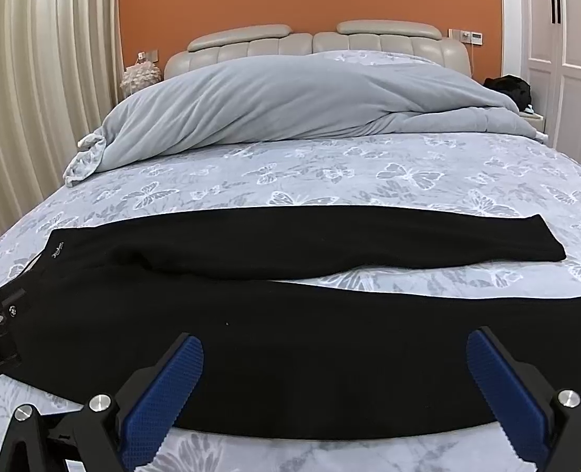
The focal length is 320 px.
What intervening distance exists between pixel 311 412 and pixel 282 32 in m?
1.96

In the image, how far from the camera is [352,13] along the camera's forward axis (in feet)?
5.41

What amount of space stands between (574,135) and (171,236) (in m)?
2.00

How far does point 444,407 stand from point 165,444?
0.756ft

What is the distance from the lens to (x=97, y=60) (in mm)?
1713

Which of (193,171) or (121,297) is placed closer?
(121,297)

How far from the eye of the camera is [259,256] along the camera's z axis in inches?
16.01

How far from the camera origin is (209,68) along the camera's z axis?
92.0cm

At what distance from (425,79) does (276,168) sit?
0.71 m

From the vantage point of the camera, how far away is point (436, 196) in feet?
1.80

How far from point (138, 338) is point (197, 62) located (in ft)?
6.03

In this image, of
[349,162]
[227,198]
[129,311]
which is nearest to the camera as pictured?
[129,311]

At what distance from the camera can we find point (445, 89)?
0.98 m

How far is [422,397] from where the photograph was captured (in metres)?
0.22

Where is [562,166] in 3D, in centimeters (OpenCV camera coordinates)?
(75.5, -20.0, 65.3)

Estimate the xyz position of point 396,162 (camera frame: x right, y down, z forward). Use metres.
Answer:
(0.250, -0.176, 0.725)

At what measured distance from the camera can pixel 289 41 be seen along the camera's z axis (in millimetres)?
1636

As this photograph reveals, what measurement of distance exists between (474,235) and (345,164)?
39.1 cm

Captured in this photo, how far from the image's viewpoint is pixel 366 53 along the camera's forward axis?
1438 millimetres

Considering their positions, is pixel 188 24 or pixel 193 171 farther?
pixel 188 24

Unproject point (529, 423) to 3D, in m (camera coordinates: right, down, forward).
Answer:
(0.060, 0.050, 0.056)

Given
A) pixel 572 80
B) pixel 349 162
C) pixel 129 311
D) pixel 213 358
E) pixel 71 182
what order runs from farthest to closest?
pixel 572 80
pixel 71 182
pixel 349 162
pixel 129 311
pixel 213 358

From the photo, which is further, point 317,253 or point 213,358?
point 317,253
